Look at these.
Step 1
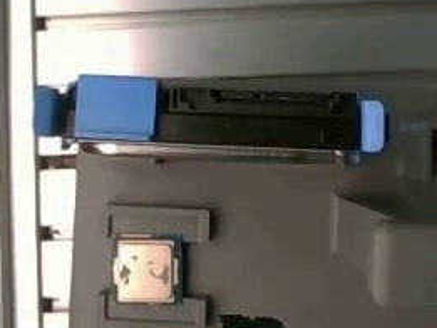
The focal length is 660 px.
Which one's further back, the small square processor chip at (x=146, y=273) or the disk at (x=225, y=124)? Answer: the small square processor chip
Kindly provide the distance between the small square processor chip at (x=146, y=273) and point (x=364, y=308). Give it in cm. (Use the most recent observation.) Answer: 11.9 cm
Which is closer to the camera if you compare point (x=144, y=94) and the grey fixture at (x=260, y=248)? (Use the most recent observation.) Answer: point (x=144, y=94)
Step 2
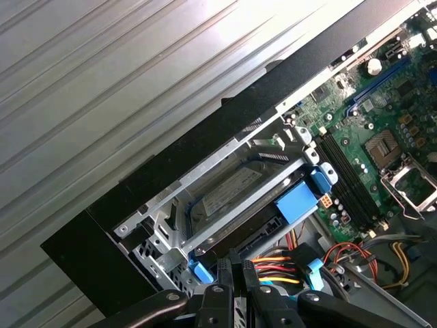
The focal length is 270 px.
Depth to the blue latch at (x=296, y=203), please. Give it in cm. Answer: 19.4 cm
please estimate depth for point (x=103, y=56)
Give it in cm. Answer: 31.8 cm
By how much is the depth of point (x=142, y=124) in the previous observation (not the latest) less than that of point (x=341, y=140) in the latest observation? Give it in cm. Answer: 13.6 cm
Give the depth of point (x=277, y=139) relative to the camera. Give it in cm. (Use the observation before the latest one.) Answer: 21.8 cm
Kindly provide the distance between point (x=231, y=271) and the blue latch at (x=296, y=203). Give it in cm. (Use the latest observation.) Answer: 7.9 cm
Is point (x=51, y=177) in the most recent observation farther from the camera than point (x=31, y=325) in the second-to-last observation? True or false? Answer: false
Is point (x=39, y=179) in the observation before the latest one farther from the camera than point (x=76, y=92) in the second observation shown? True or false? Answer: true
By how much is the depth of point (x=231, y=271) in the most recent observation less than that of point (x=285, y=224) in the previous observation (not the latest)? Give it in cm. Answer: 22.9 cm
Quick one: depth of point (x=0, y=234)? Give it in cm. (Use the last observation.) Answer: 32.2 cm
